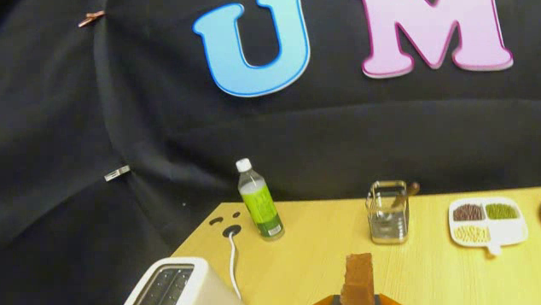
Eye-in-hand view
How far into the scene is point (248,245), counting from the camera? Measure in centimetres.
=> The depth is 61.4 centimetres.
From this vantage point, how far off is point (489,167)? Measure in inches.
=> That's 20.9 inches.
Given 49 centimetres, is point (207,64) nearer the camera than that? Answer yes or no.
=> No.
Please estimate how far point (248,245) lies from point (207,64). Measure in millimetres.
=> It comes to 552 millimetres.
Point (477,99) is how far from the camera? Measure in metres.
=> Point (477,99) sits about 0.495 metres away.
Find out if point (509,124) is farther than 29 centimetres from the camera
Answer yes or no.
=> Yes.
